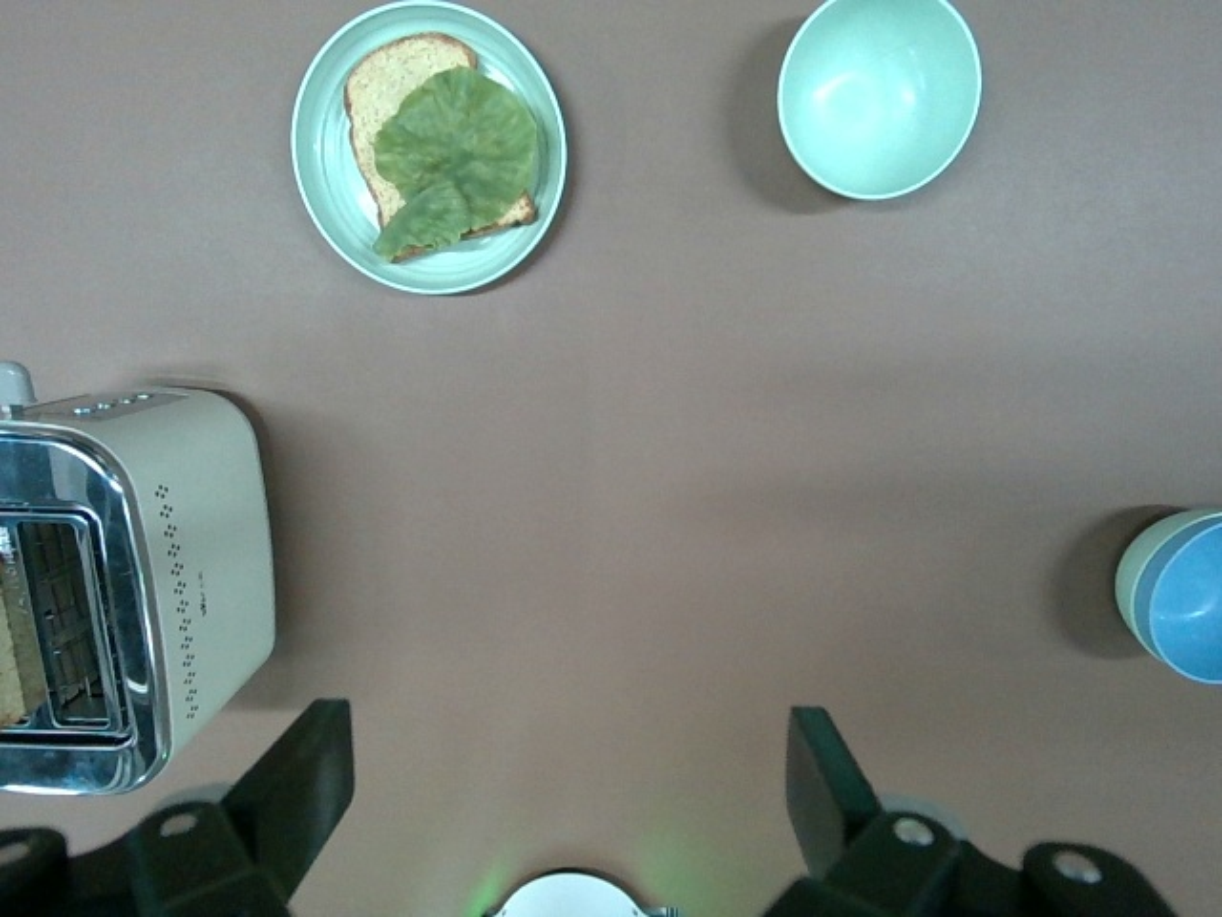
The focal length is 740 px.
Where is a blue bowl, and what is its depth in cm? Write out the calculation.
Location: (1194, 608)
Edges: (1168, 516), (1168, 665)
Span in the image = 665 - 516 = 149 px
Physical span: about 11.7 cm
Depth = focal length * physical span / span in the image = 740 * 11.7 / 149 = 58.1 cm
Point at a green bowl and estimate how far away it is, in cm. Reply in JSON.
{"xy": [1131, 575], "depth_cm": 58.7}
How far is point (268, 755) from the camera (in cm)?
12.5
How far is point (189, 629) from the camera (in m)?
0.50
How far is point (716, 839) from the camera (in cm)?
69.2
